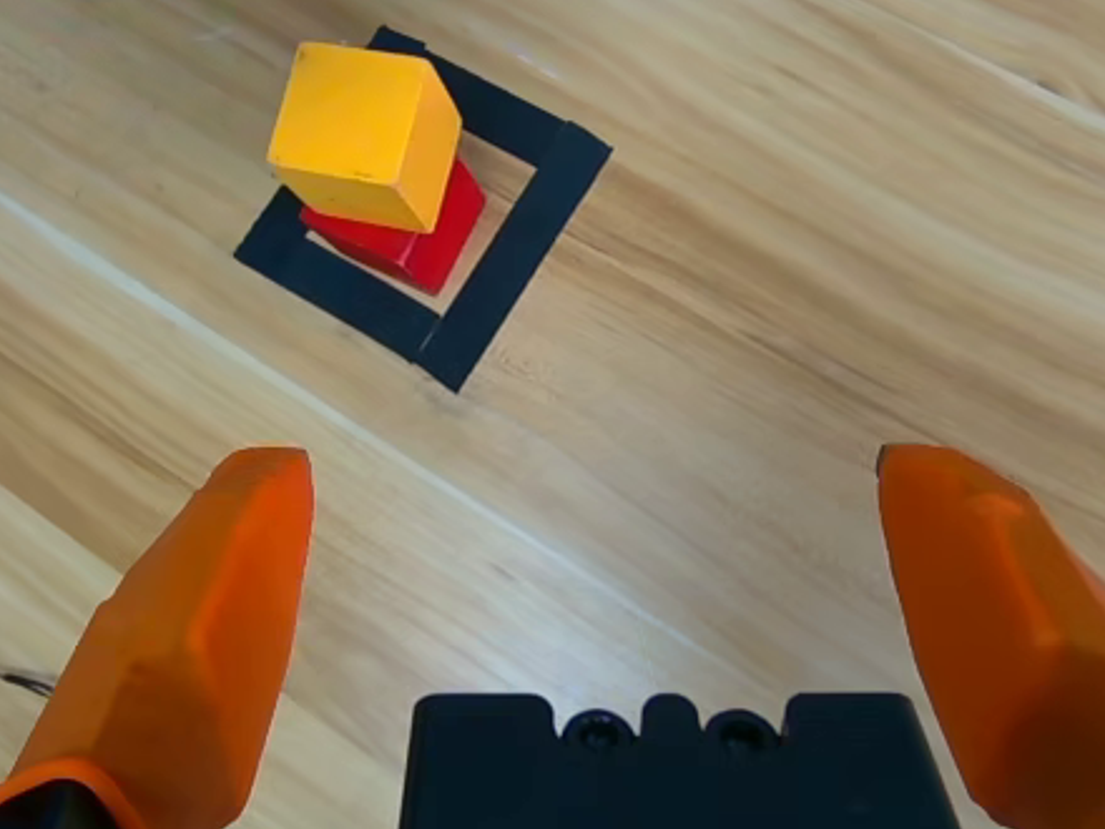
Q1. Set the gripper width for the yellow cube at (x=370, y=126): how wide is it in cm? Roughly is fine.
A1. around 5 centimetres

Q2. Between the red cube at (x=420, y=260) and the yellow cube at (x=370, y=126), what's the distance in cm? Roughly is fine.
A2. around 6 centimetres

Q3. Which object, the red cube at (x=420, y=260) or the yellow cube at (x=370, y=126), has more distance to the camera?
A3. the red cube

